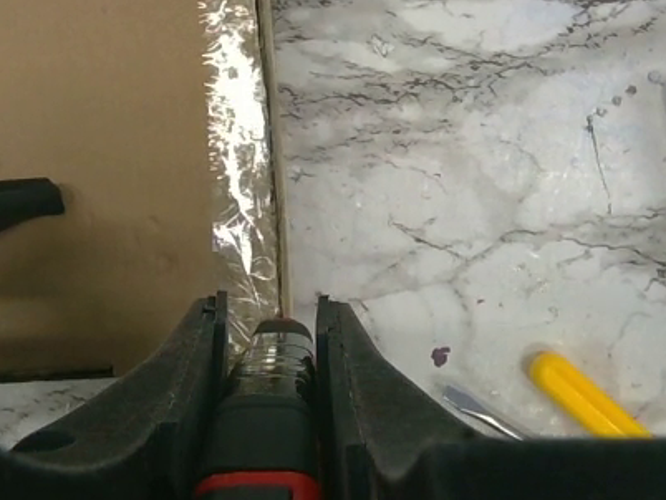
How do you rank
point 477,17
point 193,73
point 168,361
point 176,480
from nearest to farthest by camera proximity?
1. point 176,480
2. point 168,361
3. point 193,73
4. point 477,17

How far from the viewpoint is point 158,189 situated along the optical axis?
0.236 meters

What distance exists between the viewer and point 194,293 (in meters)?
0.240

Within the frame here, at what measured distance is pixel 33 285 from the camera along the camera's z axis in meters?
0.240

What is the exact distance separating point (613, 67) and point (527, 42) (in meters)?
0.039

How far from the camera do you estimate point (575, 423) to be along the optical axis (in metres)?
0.293

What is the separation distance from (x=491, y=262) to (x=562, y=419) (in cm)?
7.7

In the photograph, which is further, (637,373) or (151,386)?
(637,373)

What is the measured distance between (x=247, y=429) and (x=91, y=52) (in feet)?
0.629

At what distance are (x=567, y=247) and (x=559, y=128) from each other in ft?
0.174

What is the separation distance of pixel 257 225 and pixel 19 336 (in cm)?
10.1

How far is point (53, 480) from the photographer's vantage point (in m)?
0.044

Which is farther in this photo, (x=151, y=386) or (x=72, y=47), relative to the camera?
(x=72, y=47)

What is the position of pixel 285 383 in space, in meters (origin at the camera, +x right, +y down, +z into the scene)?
(-0.008, 0.022, 0.107)

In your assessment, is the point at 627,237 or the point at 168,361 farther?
the point at 627,237

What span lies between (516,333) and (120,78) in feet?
0.649

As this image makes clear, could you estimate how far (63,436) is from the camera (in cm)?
7.6

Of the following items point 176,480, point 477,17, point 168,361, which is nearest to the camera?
point 176,480

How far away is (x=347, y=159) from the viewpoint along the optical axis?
29.3 cm

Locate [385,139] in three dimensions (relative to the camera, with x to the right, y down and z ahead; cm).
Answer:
(2.3, -4.9, 29.2)

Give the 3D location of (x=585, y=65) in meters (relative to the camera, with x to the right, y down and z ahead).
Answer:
(0.112, -0.082, 0.289)

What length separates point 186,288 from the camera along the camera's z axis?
24.0cm

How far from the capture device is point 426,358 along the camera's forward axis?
0.295m
